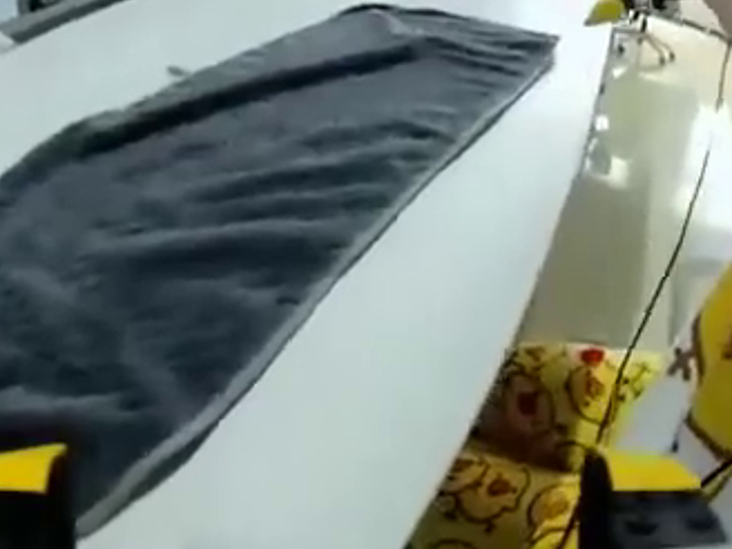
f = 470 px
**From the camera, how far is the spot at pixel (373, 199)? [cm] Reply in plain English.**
The spot at pixel (373, 199) sits about 28.4 cm away.

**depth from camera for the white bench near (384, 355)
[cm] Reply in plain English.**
21.1 cm or so.

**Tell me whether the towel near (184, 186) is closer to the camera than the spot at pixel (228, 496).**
No

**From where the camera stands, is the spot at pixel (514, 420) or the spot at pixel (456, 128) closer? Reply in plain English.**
The spot at pixel (456, 128) is in front.

